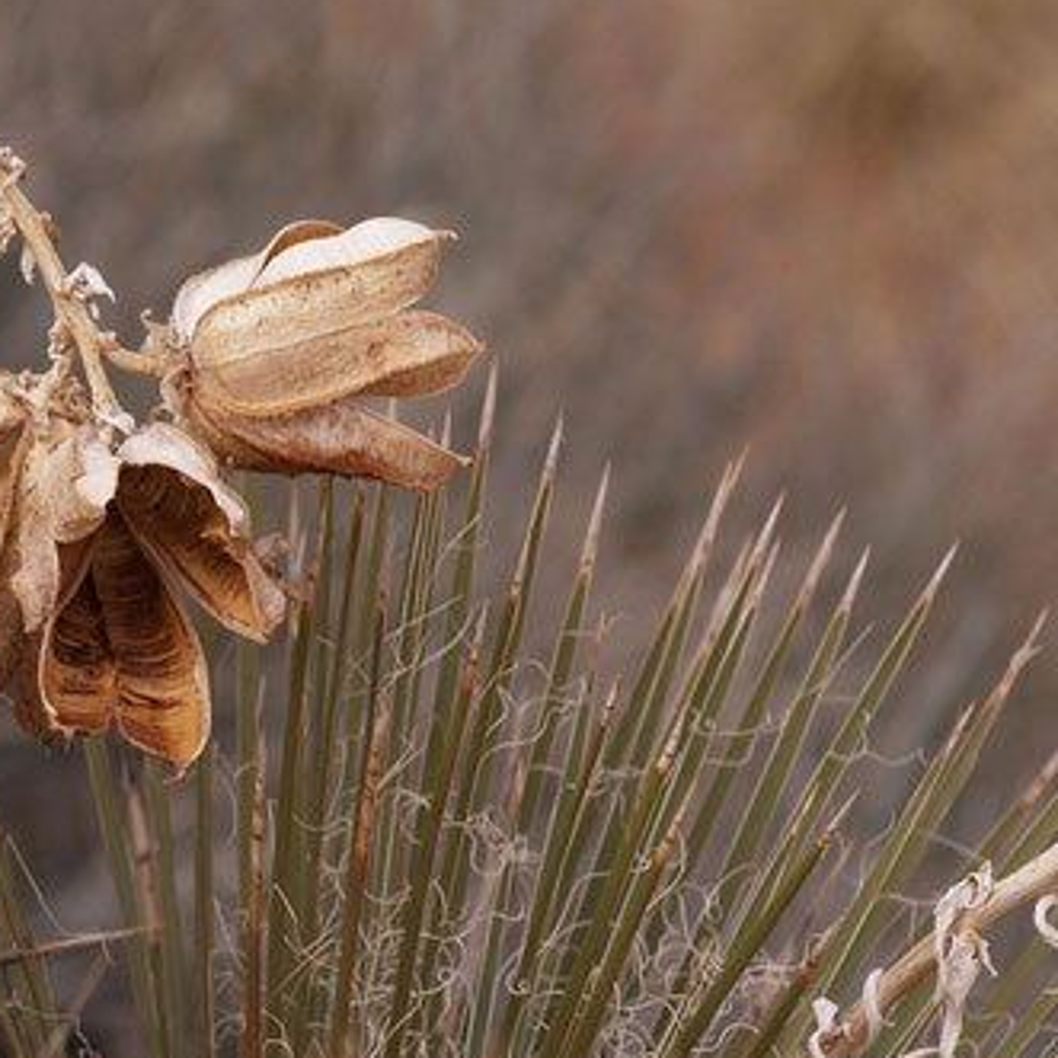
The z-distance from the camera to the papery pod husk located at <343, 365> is 53.6 centimetres.
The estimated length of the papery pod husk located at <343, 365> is 4.7 centimetres.
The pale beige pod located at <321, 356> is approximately 4.0 centimetres in width.
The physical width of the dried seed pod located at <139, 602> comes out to 4.1 centimetres.
